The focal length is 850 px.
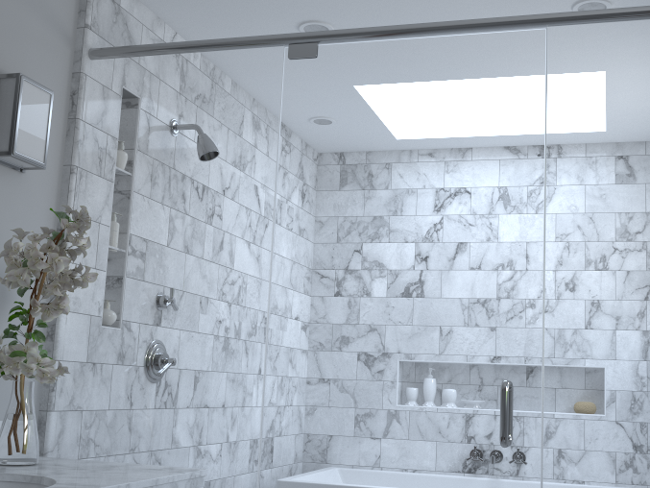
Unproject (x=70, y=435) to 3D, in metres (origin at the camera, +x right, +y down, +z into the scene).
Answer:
(-1.57, 1.18, 5.32)

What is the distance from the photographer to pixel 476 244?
7.04m

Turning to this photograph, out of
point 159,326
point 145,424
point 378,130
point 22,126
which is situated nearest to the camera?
point 22,126

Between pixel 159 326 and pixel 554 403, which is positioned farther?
pixel 554 403

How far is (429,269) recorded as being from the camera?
7.01m

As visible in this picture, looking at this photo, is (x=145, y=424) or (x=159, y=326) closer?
(x=145, y=424)

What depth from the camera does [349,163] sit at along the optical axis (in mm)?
7821

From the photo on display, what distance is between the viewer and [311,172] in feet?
25.6

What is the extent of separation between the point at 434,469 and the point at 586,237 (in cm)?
230

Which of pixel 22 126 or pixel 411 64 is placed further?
pixel 411 64

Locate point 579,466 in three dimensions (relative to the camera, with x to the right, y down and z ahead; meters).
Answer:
(1.82, 1.59, 5.97)

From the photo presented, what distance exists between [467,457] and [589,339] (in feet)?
4.38

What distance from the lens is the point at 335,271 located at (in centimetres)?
725

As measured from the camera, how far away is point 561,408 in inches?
247

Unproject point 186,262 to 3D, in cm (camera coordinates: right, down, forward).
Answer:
(-101, 14, 630)

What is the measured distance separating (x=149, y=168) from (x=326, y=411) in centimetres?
232

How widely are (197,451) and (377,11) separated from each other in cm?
343

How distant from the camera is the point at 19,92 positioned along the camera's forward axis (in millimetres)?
2561

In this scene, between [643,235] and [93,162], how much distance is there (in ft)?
14.4

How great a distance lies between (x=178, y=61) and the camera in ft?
23.8

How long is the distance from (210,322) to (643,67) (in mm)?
3952

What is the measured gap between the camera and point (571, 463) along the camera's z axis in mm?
5981

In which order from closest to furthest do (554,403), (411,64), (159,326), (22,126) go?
(22,126)
(159,326)
(554,403)
(411,64)
